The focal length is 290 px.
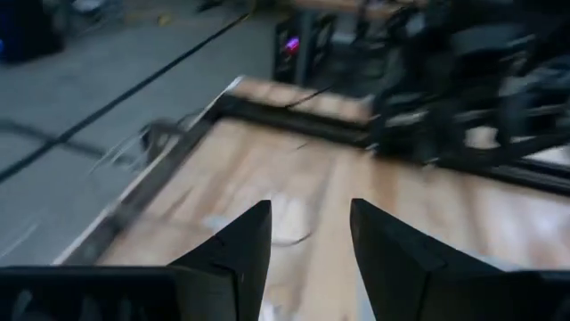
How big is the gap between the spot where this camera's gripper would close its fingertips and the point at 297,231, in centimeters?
30.9

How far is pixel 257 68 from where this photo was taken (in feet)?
9.100

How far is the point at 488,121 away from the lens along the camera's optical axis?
1.046ft

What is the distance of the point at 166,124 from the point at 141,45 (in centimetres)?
305.7

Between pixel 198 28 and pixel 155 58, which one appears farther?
pixel 198 28

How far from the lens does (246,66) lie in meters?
2.792

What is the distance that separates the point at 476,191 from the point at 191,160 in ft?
1.649

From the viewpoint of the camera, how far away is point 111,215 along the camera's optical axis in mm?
387

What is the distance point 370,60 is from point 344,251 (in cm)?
261.6

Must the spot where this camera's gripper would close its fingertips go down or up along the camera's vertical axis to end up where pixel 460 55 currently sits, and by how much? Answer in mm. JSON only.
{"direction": "up", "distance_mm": 131}

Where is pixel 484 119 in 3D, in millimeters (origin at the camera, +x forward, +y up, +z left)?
(318, 49, -220)

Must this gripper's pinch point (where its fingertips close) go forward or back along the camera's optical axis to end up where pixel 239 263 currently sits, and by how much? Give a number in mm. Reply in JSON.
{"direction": "back", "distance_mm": 48}

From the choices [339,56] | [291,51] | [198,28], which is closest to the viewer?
[291,51]

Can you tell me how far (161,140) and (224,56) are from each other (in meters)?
2.691

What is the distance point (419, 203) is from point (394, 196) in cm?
4.2

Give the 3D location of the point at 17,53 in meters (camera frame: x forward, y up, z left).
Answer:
(2.432, 0.928, 2.296)

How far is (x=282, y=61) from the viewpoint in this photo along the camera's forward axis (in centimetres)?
240.3

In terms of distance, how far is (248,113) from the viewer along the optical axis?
2.006 feet

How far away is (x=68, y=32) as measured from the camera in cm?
308.0

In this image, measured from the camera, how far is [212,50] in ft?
10.013

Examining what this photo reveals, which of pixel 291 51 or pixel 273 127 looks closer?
pixel 273 127

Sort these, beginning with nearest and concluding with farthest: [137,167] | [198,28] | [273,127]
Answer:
[137,167], [273,127], [198,28]

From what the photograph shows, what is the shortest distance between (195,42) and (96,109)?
59.73 inches

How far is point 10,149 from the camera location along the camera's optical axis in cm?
166.4

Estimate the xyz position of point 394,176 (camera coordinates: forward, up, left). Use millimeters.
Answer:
(513, -25, -192)

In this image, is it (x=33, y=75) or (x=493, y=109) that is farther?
(x=33, y=75)

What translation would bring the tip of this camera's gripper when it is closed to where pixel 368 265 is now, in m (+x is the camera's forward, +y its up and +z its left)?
(-0.022, -0.012, -0.015)
